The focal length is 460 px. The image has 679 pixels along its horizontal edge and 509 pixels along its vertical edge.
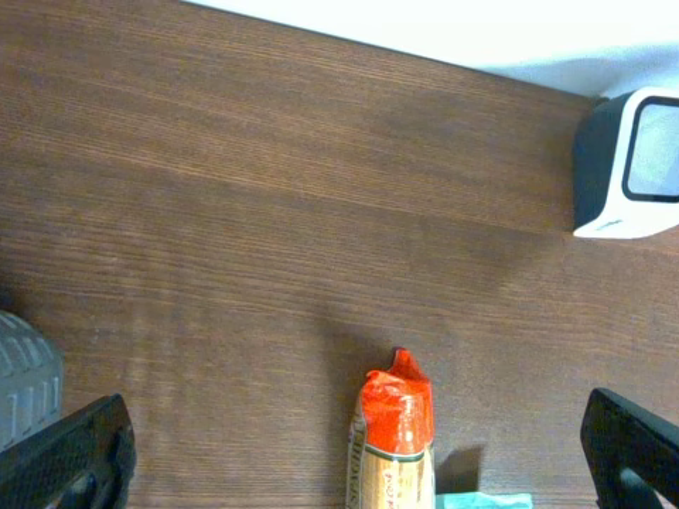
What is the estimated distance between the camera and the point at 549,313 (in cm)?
42.7

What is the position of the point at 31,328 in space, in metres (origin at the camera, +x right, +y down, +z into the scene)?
(-0.216, 0.052, 0.331)

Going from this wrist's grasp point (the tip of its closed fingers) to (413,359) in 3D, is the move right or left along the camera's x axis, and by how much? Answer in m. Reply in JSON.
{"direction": "right", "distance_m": 0.061}

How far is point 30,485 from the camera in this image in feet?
0.237

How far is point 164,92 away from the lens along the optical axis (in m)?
0.390

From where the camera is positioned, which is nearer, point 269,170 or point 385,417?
point 385,417

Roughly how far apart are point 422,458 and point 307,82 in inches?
12.86

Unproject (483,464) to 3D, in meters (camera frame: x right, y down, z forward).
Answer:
(0.127, 0.186, 0.398)

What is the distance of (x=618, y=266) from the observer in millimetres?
446

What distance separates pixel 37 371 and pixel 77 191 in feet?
0.468

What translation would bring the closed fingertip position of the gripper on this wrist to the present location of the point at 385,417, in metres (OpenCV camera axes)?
(0.030, 0.085, 0.238)

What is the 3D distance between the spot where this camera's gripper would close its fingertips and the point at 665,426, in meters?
0.055

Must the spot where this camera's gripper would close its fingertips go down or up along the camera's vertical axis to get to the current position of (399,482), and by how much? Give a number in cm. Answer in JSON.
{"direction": "down", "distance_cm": 13.2}

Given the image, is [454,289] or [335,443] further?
[454,289]

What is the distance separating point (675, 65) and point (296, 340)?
415mm

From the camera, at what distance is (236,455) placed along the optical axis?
14.40 inches

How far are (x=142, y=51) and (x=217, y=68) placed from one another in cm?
6.1

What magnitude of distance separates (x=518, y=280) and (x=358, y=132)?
0.666ft

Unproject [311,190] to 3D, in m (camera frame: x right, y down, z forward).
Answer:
(-0.023, -0.056, 0.401)

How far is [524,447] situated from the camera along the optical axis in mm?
407

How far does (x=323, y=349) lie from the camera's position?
387 millimetres

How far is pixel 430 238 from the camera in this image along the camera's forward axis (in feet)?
1.362

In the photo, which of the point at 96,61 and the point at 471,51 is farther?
the point at 471,51

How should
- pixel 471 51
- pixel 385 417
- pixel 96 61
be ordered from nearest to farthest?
1. pixel 385 417
2. pixel 96 61
3. pixel 471 51

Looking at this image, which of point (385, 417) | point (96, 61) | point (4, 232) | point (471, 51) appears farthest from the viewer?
point (471, 51)

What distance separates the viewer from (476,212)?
42.6 cm

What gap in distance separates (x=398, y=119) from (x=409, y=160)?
0.131 feet
